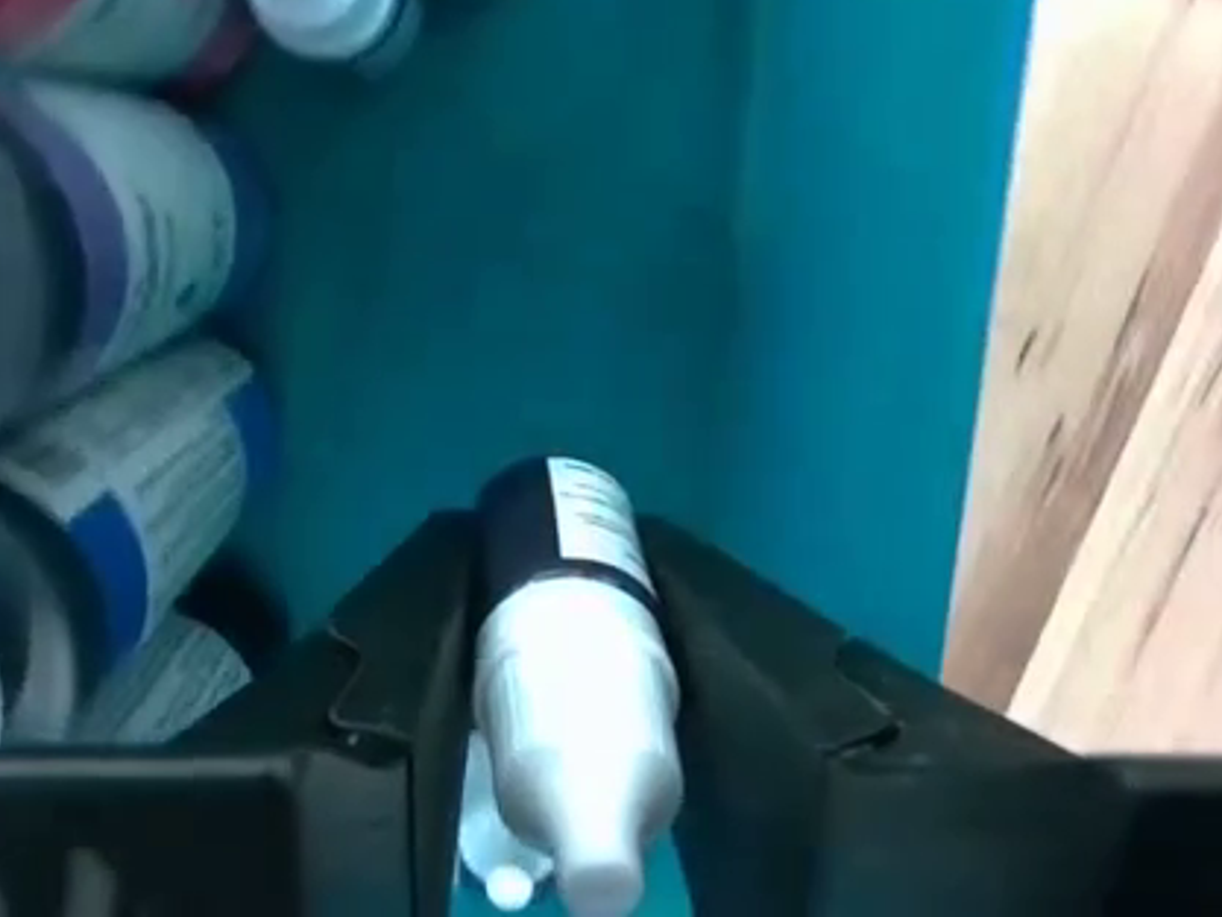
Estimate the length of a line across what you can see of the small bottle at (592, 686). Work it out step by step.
Real size ≈ 1.6 cm
Edges: (477, 693), (676, 681)
Size in pixels = √((676 − 477)² + (693 − 681)²) = 199 px
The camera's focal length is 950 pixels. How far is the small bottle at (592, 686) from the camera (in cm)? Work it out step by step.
Distance = focal length × real size ÷ size in pixels = 950 × 1.6 ÷ 199 = 7.6 cm
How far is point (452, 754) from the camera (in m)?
0.078
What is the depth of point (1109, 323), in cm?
14.8
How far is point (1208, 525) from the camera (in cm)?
15.6
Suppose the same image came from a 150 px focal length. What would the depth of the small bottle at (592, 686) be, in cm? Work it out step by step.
Distance = focal length × real size ÷ size in pixels = 150 × 1.6 ÷ 199 = 1.2 cm
